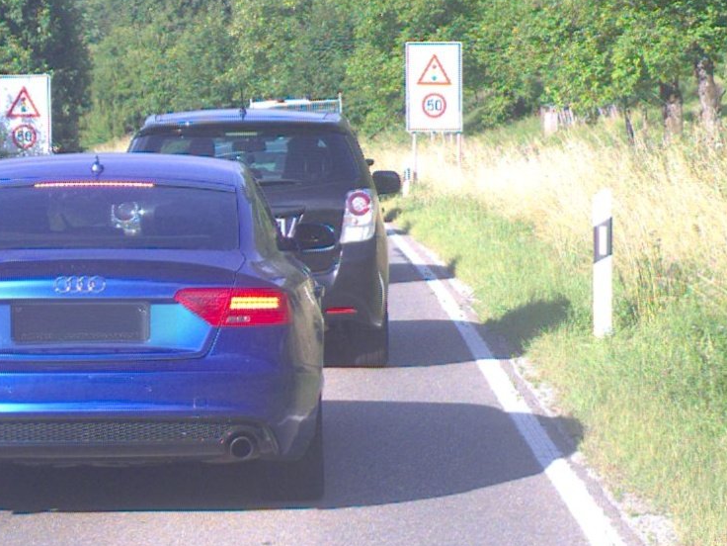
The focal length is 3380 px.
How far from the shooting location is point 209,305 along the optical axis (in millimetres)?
12599

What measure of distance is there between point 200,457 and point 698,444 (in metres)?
3.00

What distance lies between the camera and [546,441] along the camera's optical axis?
16.3 m

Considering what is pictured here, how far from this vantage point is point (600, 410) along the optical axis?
58.1ft

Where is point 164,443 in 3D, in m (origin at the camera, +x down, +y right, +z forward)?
(0.62, -0.74, 12.55)

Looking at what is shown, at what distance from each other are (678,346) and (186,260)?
843cm

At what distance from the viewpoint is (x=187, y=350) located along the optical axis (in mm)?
12573

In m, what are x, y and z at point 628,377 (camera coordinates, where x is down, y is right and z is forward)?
(0.57, 1.45, 18.49)

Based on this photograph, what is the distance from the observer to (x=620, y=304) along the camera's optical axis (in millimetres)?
23751

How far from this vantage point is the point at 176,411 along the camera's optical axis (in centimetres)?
1245

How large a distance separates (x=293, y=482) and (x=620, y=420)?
13.7ft

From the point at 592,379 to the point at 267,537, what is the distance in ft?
23.1

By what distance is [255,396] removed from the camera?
12542 mm

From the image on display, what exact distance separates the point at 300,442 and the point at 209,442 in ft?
1.14

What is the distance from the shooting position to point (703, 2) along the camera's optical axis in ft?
162

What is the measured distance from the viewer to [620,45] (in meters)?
54.0

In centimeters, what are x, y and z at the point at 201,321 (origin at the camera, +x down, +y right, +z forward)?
(18, -60, 1258)

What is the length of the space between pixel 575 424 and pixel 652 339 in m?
4.11
